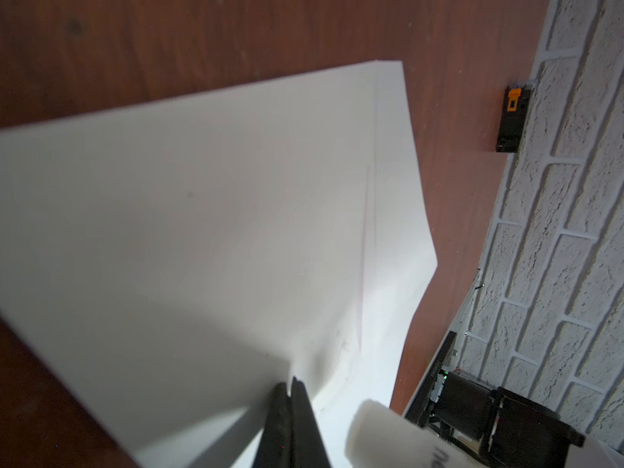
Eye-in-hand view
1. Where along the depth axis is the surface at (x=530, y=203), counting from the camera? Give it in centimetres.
It's about 53 cm away.
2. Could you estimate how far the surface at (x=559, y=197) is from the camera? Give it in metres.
Its depth is about 0.51 m.
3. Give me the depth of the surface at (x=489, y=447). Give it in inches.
About 12 in from the camera.
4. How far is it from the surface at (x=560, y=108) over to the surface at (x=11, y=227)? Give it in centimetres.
Approximately 66 cm.
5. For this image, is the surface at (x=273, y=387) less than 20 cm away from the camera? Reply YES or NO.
YES
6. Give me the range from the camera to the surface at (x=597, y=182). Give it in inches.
Maybe 19 in.
